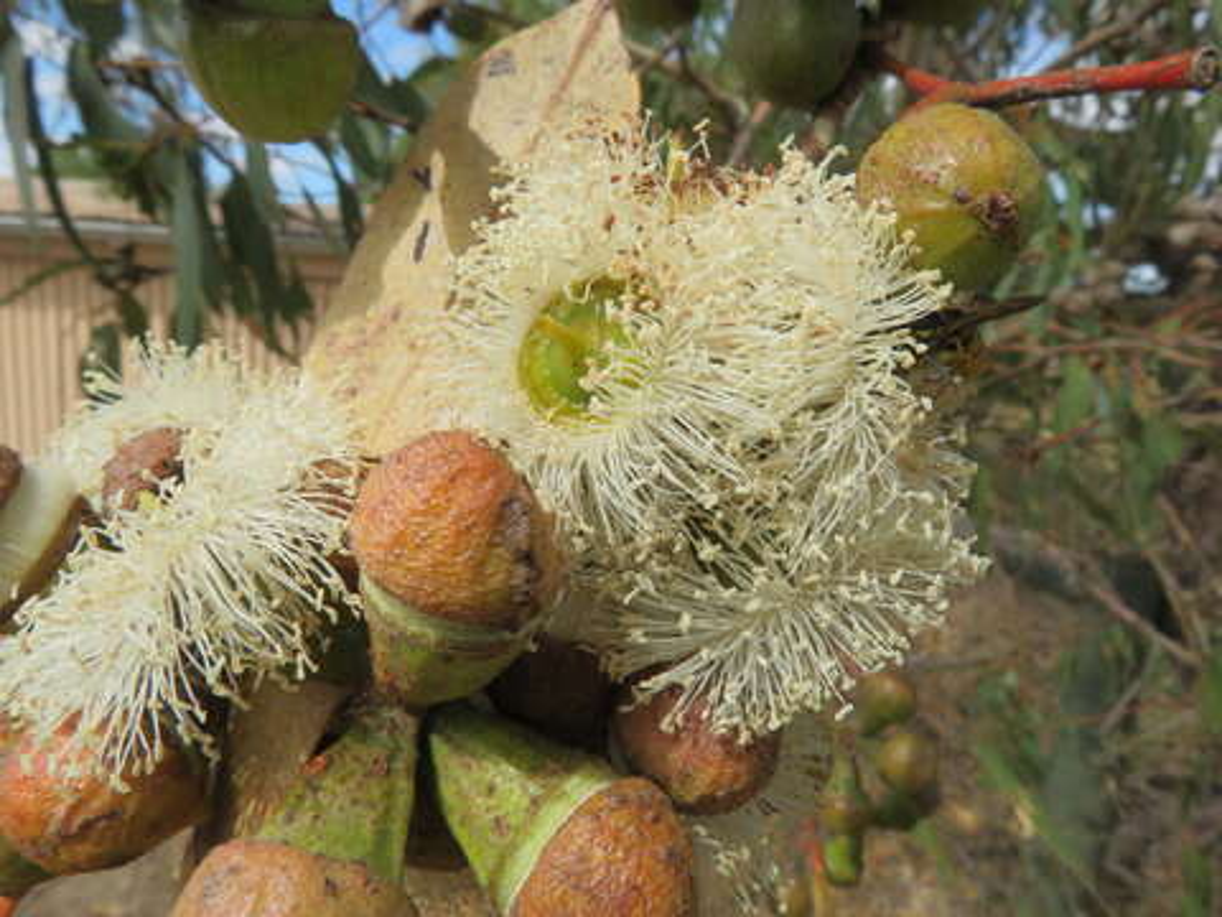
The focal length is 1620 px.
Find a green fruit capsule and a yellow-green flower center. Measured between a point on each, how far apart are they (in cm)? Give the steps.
Green fruit capsule: at (955, 189), depth ≈ 14.1 cm
Yellow-green flower center: at (571, 347), depth ≈ 15.5 cm
Gap across the image ≈ 3.6 cm
Depth gap = 15.5 - 14.1 = 1.4 cm
Distance = √(gap across the image² + depth gap²) = √(3.6² + 1.4²) = 3.9 cm
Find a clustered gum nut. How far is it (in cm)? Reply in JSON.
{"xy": [449, 566], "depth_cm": 12.8}
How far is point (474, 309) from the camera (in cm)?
15.9
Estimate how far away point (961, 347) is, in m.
0.151
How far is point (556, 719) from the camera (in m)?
0.148
